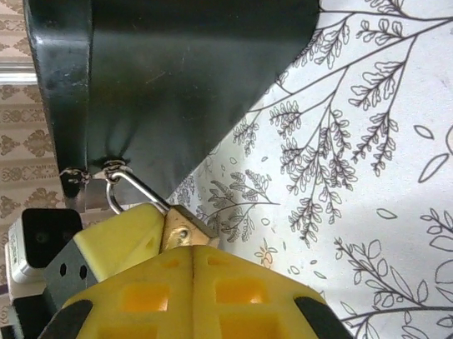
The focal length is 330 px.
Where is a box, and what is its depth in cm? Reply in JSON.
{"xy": [169, 47], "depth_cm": 9.4}
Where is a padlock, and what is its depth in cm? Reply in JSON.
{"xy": [188, 231], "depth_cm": 14.2}
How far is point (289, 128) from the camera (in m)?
0.122
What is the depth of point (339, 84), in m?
0.097
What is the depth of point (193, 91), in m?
0.120
